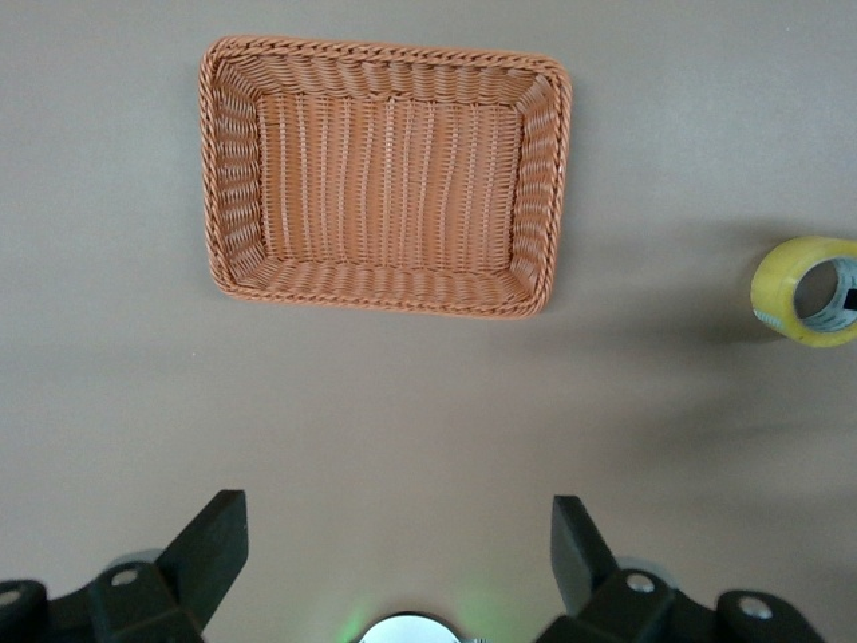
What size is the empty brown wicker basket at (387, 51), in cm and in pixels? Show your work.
Real size: about 34.6 cm
Opposite edges: (203, 165), (564, 189)
Size in the image = sqrt((564 - 203)^2 + (189 - 165)^2) = 362 px
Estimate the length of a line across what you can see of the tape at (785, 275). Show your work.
Real size: about 11.1 cm
Opposite edges: (803, 237), (803, 343)
Size in the image = 343 - 237 = 106 px
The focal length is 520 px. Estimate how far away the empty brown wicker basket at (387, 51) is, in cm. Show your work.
Depth = focal length * real size / size in the image = 520 * 34.6 / 362 = 49.7 cm
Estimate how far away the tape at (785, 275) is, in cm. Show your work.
Depth = focal length * real size / size in the image = 520 * 11.1 / 106 = 54.5 cm
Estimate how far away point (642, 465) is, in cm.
62.6
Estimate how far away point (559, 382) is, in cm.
60.4
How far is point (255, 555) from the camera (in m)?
0.674
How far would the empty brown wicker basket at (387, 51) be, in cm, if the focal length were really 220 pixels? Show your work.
Depth = focal length * real size / size in the image = 220 * 34.6 / 362 = 21.0 cm
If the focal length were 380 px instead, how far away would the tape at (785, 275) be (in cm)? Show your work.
Depth = focal length * real size / size in the image = 380 * 11.1 / 106 = 39.8 cm
